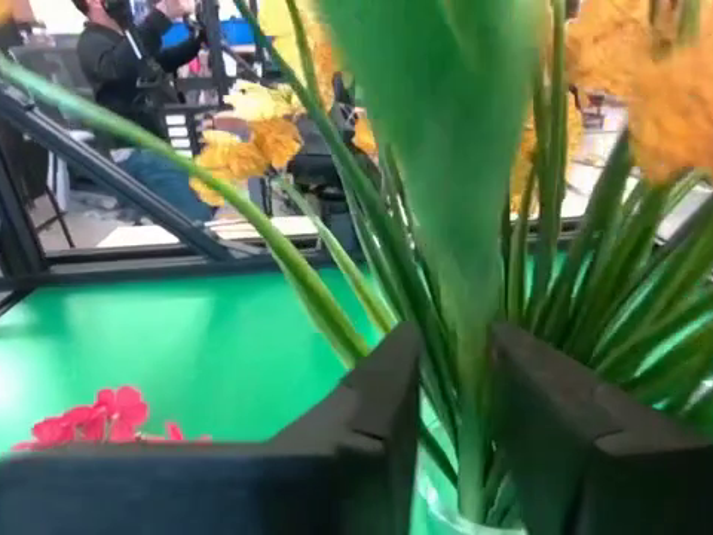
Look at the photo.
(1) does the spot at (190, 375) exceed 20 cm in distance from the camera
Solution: yes
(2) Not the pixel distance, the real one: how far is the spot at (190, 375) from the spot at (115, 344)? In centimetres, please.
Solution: 10.0 cm
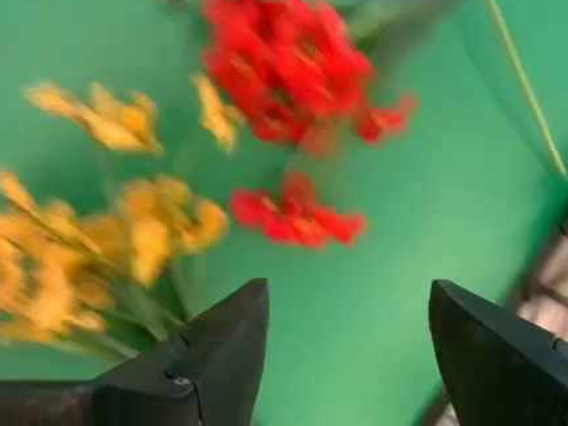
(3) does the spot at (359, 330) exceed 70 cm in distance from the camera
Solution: no
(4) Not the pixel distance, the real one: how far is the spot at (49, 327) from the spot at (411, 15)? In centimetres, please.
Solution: 24.9 cm
